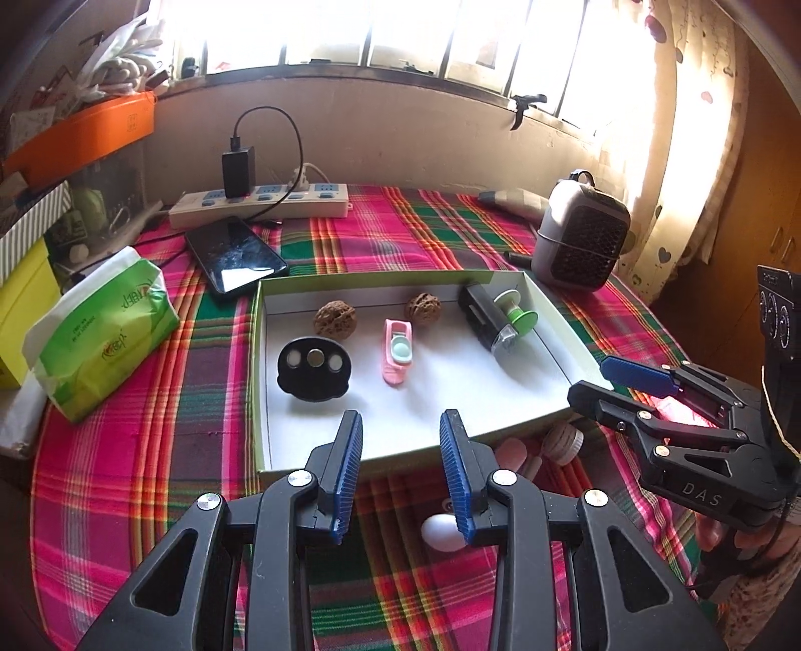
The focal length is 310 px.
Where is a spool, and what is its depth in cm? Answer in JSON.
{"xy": [524, 319], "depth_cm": 24.1}
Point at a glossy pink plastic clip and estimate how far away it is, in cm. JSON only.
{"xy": [396, 360], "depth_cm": 19.5}
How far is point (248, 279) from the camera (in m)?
0.250
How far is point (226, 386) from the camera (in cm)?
18.5
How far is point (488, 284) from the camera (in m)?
0.280
